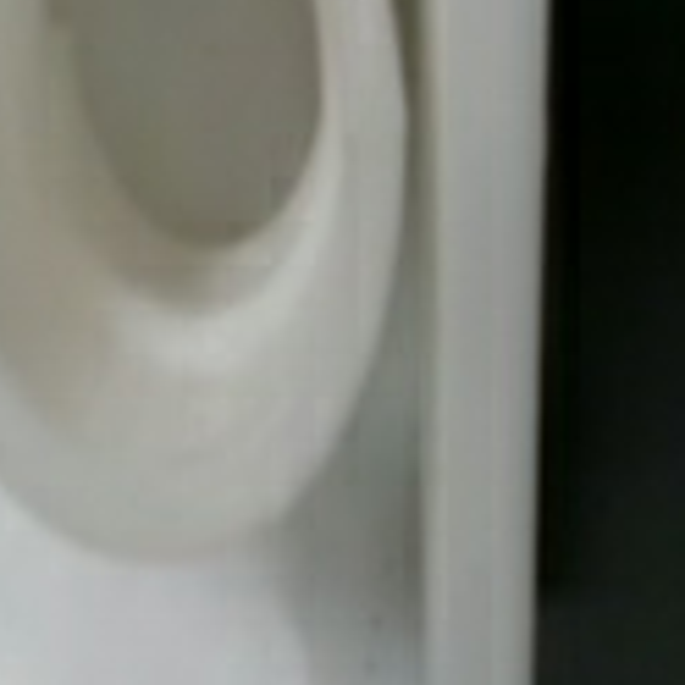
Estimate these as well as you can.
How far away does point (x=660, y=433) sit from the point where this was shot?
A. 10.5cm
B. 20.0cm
A. 10.5cm
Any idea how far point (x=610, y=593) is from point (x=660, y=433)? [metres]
0.013m
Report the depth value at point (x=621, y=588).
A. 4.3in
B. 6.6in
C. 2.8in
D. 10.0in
A. 4.3in
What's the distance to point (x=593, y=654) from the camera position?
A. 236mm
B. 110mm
B. 110mm
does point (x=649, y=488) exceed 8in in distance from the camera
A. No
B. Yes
A. No
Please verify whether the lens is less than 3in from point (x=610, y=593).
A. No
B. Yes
A. No
